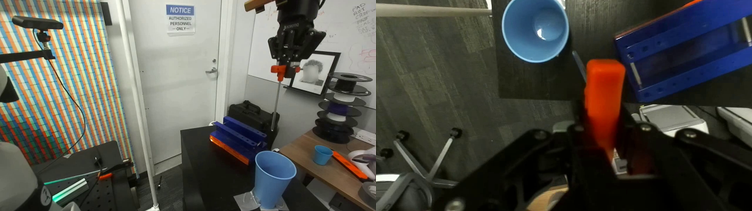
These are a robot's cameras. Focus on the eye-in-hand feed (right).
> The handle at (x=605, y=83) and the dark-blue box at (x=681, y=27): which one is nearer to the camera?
handle
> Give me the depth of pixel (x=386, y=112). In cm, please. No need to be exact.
156
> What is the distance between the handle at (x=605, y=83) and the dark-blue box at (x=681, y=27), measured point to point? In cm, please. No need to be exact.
30
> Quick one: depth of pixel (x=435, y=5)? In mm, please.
1309
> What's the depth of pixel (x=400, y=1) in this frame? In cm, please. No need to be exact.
132
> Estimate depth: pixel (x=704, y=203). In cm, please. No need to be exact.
8
